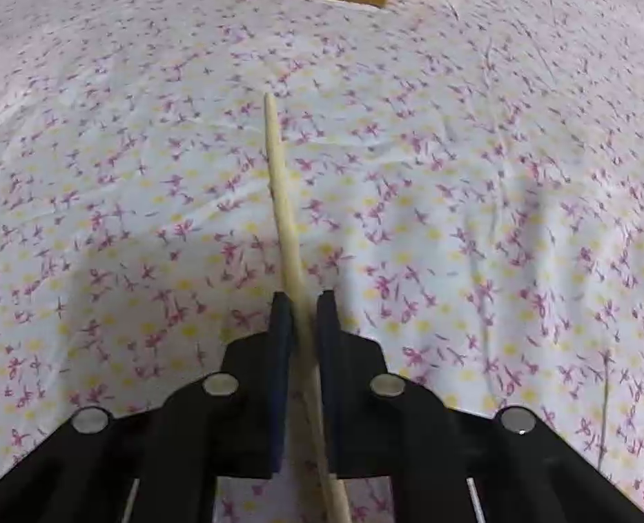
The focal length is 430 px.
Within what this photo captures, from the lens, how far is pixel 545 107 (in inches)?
7.20

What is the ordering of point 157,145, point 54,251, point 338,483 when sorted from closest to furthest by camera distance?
point 338,483 → point 54,251 → point 157,145

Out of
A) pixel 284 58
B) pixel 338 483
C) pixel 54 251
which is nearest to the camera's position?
pixel 338 483

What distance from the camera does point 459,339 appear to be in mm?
128

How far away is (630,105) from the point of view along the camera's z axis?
189 mm

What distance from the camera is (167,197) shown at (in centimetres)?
15.2

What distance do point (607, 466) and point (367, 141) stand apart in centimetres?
15.6

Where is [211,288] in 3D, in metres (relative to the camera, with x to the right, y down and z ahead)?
(-0.036, 0.009, 0.136)

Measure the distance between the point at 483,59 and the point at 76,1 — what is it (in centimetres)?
28.7

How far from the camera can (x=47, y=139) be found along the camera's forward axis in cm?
16.7

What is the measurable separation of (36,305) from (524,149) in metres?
0.207

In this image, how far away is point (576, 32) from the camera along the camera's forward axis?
223 mm

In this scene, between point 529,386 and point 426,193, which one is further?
point 426,193

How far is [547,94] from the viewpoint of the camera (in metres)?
0.188

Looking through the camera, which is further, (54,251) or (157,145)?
(157,145)

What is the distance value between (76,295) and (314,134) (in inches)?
4.43

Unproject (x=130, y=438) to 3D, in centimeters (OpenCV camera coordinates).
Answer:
(-3.5, 3.5, 7.0)

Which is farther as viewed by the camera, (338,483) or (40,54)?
(40,54)

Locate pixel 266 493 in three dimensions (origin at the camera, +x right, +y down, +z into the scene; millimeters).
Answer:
(-14, 66, 106)

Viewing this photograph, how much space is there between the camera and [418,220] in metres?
0.150

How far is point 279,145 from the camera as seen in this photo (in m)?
0.166

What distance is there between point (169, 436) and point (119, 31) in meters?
0.244

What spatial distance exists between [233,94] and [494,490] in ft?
0.595
